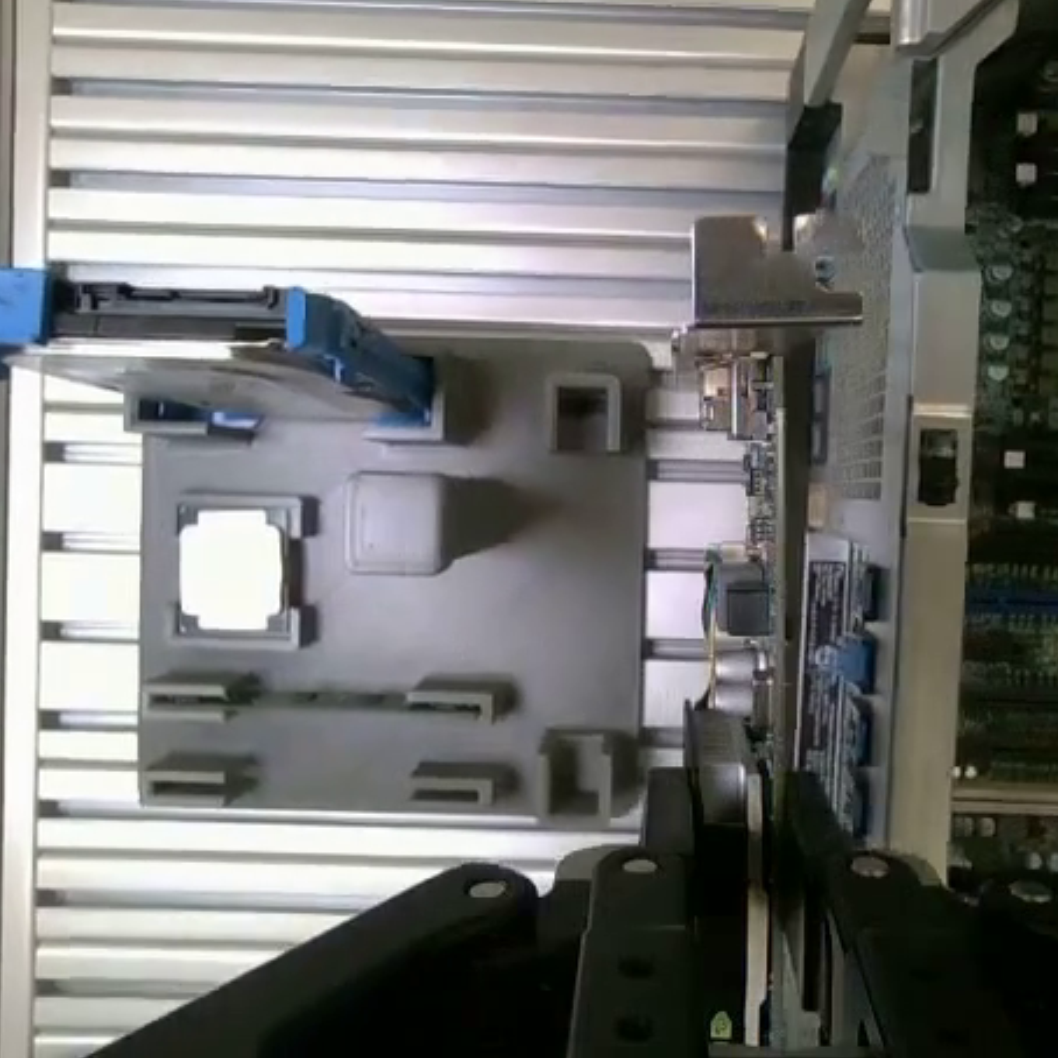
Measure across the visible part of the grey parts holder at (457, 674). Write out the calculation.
True size ~ 21.5 cm
Opposite edges: (143, 573), (642, 584)
Size in pixels = sqrt((642 - 143)**2 + (584 - 573)**2) = 499 px
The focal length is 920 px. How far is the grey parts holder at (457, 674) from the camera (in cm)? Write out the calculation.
Depth = focal length * true size / size in pixels = 920 * 21.5 / 499 = 39.6 cm
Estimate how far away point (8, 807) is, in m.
0.40
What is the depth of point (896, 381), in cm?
24.6
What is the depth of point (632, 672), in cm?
39.9
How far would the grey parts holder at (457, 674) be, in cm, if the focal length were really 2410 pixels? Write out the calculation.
Depth = focal length * true size / size in pixels = 2410 * 21.5 / 499 = 103.8 cm
